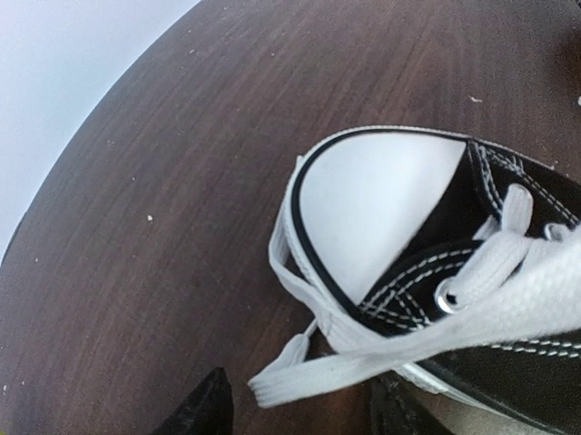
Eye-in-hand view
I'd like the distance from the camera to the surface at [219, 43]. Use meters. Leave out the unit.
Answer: 0.276
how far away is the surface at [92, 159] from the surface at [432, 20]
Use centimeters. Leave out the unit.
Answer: 33.9
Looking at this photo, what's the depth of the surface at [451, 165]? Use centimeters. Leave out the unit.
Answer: 8.5
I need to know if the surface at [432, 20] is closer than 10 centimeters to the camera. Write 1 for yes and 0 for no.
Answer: 0
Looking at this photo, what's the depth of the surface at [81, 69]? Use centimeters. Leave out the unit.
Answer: 32.0
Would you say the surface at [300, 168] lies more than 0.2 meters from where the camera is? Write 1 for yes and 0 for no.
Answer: 0
